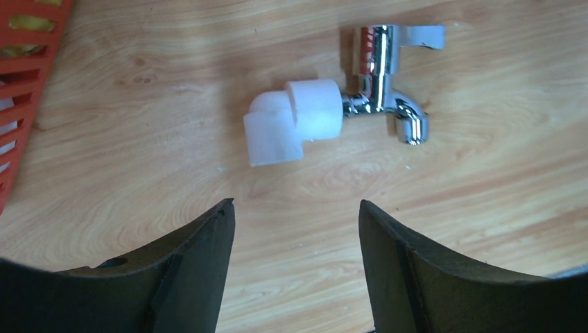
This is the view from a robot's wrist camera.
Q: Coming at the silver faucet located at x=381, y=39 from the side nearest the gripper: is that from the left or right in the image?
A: Left
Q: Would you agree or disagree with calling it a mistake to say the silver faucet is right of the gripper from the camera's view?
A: Disagree
